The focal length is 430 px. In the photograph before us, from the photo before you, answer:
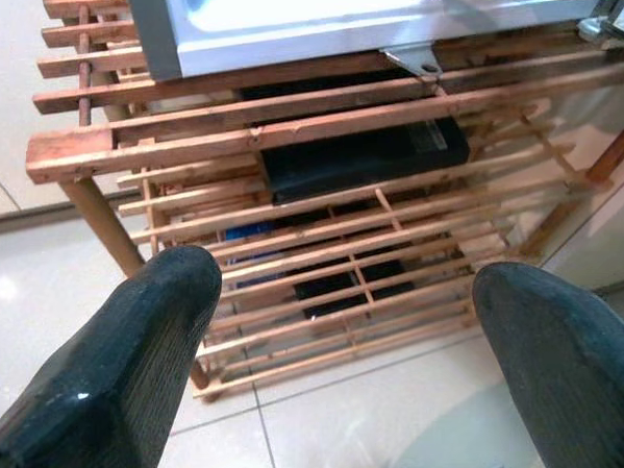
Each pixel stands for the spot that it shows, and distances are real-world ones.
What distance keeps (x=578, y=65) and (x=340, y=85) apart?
20.2 cm

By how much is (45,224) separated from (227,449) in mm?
634

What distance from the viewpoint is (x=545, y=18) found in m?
0.362

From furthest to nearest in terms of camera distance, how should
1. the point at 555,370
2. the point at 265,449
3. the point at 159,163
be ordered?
1. the point at 265,449
2. the point at 159,163
3. the point at 555,370

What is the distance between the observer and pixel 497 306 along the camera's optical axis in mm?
91

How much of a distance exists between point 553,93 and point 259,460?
0.682 meters

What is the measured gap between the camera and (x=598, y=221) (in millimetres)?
556

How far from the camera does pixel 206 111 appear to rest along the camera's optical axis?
29.3cm

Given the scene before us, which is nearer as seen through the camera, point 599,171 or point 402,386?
point 599,171

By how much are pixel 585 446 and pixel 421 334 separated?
0.801 m

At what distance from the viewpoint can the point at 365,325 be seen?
0.821m

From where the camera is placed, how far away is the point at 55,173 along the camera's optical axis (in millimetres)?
260

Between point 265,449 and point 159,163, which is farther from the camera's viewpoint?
point 265,449

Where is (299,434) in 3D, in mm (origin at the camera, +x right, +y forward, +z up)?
(-21, 729, -351)

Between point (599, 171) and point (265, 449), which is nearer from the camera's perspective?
point (599, 171)

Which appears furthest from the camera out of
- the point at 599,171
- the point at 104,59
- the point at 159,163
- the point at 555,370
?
the point at 599,171

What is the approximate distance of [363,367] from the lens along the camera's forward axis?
31.37 inches

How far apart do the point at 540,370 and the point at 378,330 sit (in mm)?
774

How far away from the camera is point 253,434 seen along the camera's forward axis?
72.7 cm

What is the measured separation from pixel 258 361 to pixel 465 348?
0.407 meters

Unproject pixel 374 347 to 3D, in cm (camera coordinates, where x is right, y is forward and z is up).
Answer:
(12.2, 81.5, -22.3)

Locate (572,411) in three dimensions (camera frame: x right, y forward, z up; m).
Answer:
(0.042, 0.066, -0.028)

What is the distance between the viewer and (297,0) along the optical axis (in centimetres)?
31.4
